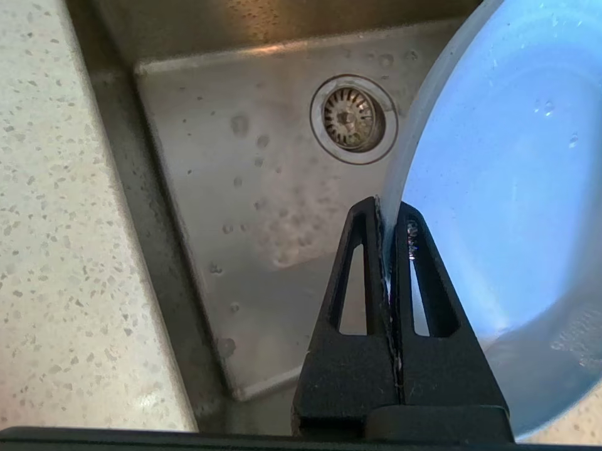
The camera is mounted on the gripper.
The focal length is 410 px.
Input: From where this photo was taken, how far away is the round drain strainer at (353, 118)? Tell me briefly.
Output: The round drain strainer at (353, 118) sits about 0.516 metres away.
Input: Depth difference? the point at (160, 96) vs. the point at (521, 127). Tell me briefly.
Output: About 0.300 metres further away.
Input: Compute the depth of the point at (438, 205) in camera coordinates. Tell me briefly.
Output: The depth is 0.158 metres.
